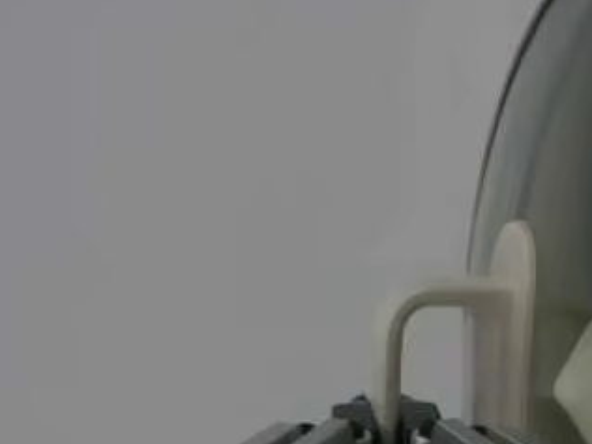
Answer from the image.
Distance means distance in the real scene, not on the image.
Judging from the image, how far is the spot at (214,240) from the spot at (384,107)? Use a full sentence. The segment joining the spot at (214,240) and the spot at (384,107) has a length of 18 centimeters.
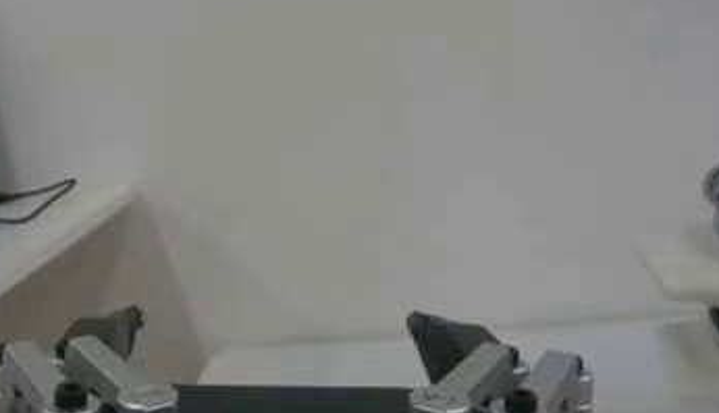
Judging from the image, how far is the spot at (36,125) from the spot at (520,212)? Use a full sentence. The segment joining the spot at (36,125) and the spot at (520,212) has a length of 56 centimeters.
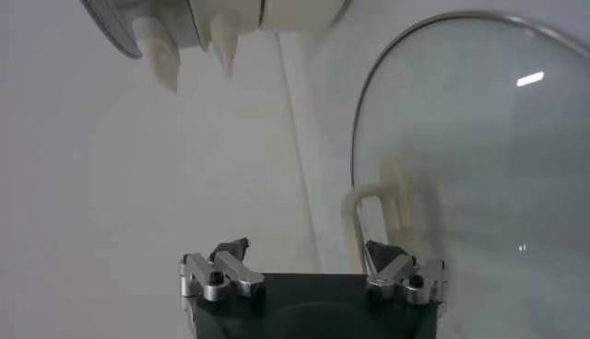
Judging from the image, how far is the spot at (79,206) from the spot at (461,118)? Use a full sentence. The segment joining the spot at (79,206) and the spot at (461,118) has a length of 66 centimeters.
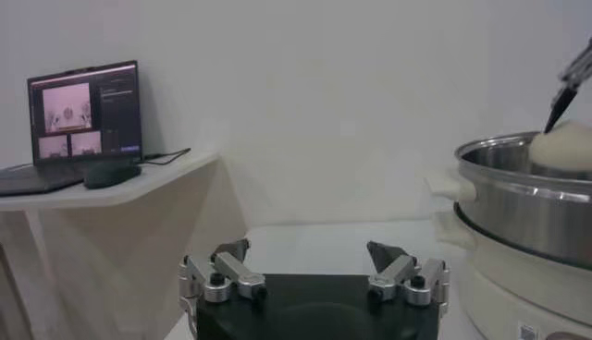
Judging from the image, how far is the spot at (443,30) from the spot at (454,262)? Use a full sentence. The segment joining the spot at (443,30) and the spot at (454,262) has a length of 46 centimeters.
